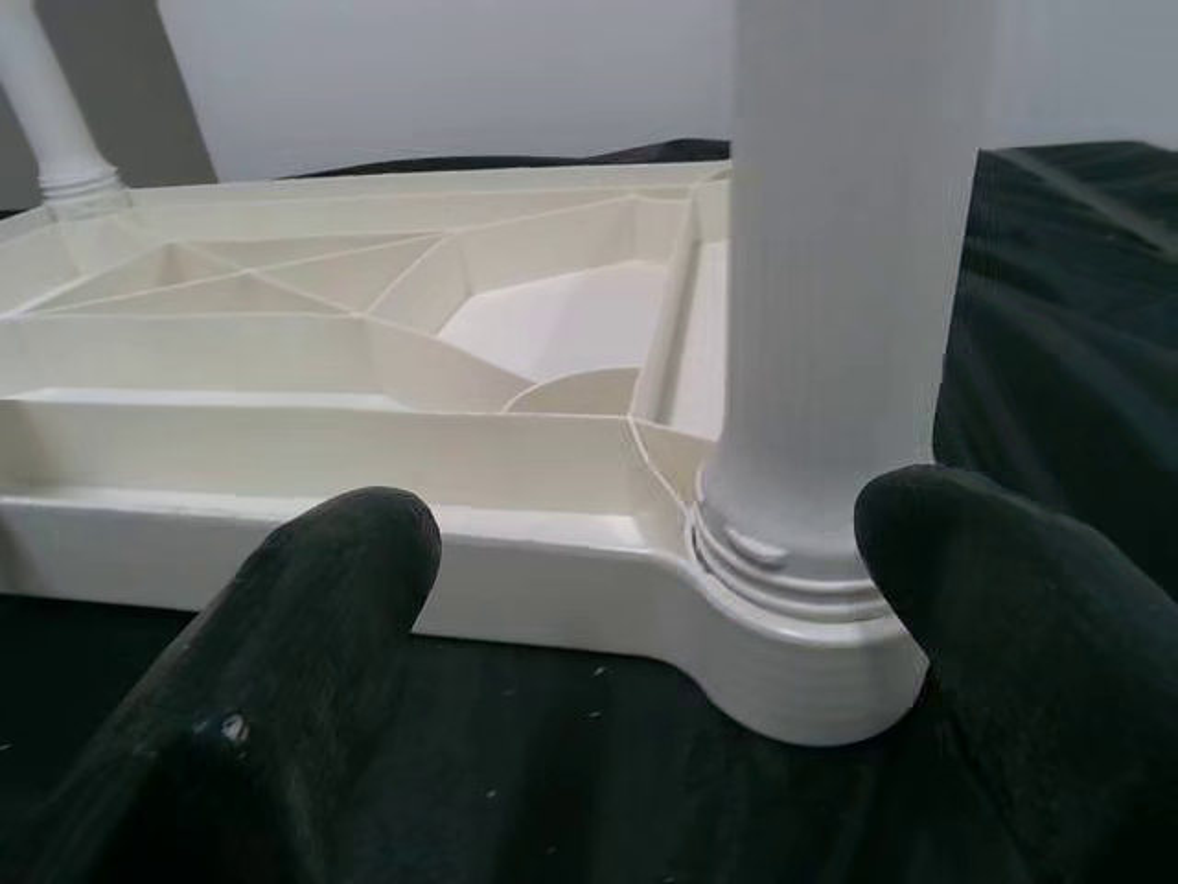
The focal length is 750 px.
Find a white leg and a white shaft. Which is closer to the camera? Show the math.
White leg: pixel (860, 93), depth ≈ 9.4 cm
White shaft: pixel (80, 179), depth ≈ 45.8 cm
Depths: 9.4 < 45.8
Answer: white leg
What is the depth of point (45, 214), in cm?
44.7
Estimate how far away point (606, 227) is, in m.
0.367
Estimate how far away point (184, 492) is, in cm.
19.2
